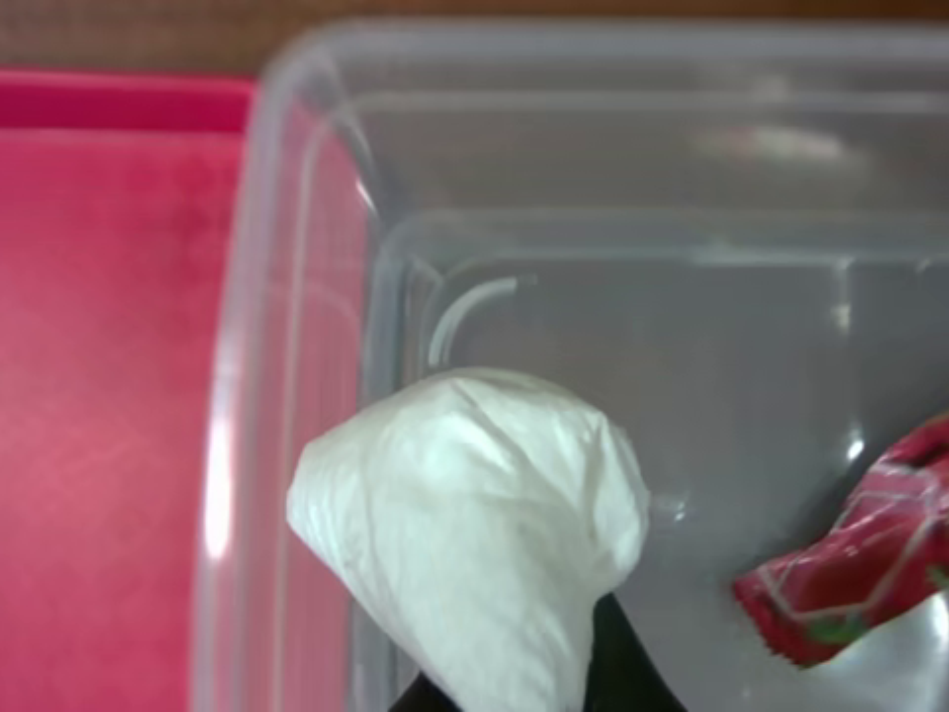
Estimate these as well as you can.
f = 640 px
Checking alignment with the red tray near (78, 167): does the arm go left or right?
Options: left | right
left
How far ahead, along the approach direction, is the red tray near (78, 167) from the gripper fingers?
Options: 71 mm | 146 mm | 35 mm
146 mm
